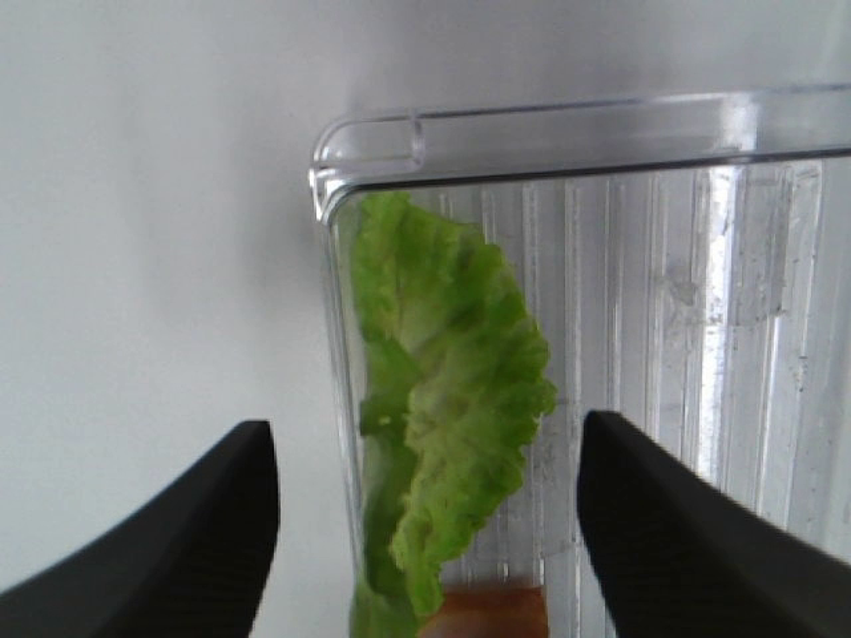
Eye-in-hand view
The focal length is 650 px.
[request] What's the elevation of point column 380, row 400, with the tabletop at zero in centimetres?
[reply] About 7cm
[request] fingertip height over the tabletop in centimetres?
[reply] About 6cm
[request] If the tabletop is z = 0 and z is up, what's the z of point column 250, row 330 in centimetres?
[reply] About 0cm
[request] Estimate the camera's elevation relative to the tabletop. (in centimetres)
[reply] About 17cm
